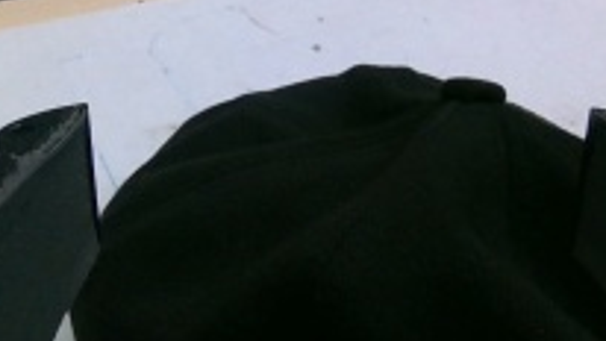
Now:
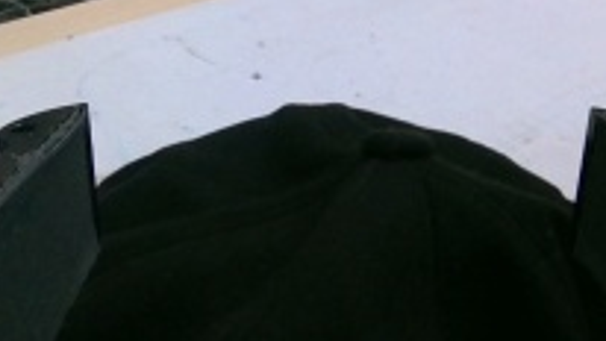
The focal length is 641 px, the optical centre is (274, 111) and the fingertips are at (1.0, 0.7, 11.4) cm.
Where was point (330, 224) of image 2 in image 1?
[418, 149]
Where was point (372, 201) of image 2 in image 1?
[453, 133]
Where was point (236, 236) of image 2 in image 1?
[328, 159]
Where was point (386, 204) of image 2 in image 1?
[467, 136]
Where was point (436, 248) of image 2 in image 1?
[511, 174]
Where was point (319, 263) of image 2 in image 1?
[409, 176]
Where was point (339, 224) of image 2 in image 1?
[426, 149]
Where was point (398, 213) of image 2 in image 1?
[477, 143]
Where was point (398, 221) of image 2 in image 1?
[478, 150]
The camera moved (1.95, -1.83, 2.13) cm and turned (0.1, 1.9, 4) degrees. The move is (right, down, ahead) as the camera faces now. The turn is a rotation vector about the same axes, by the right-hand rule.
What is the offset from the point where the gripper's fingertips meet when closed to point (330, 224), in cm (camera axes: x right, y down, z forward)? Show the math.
Same point in image 1: (418, 149)
Lens distortion: small
Corrected for the turn = (418, 149) rotated by (-0.1, -1.9, -4) degrees = (398, 141)
Parallax in y = 141 - 224 = -83 px
Pixels from centre = 141 - 111 = 30 px
Depth = (focal length * move down - pixels from centre * move ahead) / parallax = (641 * (-1.83) - 30 * 2.13) / (-83) = (-1173.03 - 63.9) / (-83) = -1236.93 / (-83) = 14.9 cm
Right of the camera = (x - centre x) * depth / focal length = (330 - 274) * 14.9 / 641 = 1.3 cm
Down from the camera = (y - centre y) * depth / focal length = (224 - 111) * 14.9 / 641 = 2.6 cm
Offset = (right, down, depth) - fingertips = (1.3, 2.6, 14.9) - (1.0, 0.7, 11.4) = (0.3, 1.9, 3.5) cm
Between the fingers? no
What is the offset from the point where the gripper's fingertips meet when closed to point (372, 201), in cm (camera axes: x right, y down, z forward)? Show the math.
Same point in image 1: (453, 133)
Lens distortion: small
Corrected for the turn = (453, 133) rotated by (-0.1, -1.9, -4) degrees = (431, 122)
Parallax in y = 122 - 201 = -79 px
Pixels from centre = 122 - 111 = 11 px
Depth = (focal length * move down - pixels from centre * move ahead) / parallax = (641 * (-1.83) - 11 * 2.13) / (-79) = (-1173.03 - 23.43) / (-79) = -1196.46 / (-79) = 15.1 cm
Right of the camera = (x - centre x) * depth / focal length = (372 - 274) * 15.1 / 641 = 2.3 cm
Down from the camera = (y - centre y) * depth / focal length = (201 - 111) * 15.1 / 641 = 2.1 cm
Offset = (right, down, depth) - fingertips = (2.3, 2.1, 15.1) - (1.0, 0.7, 11.4) = (1.3, 1.4, 3.7) cm
Between the fingers? no
